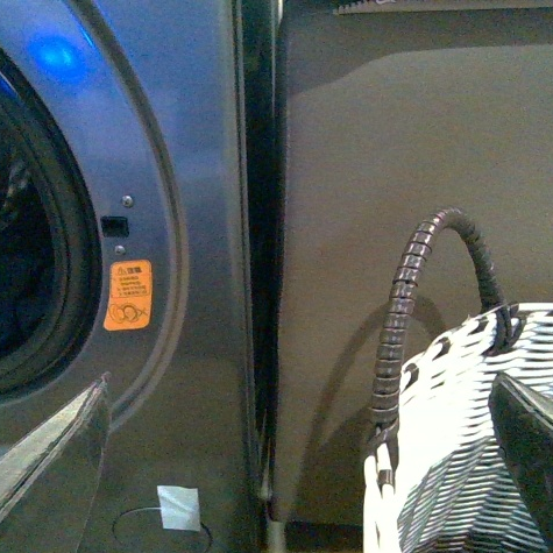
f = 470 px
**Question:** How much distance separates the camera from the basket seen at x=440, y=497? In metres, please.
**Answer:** Roughly 0.381 meters from the viewpoint.

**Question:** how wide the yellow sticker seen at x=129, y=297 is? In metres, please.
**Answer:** roughly 0.033 meters

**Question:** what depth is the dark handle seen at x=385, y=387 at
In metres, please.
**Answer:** About 0.201 meters.

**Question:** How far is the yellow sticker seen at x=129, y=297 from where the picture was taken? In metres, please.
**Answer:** About 0.346 meters.

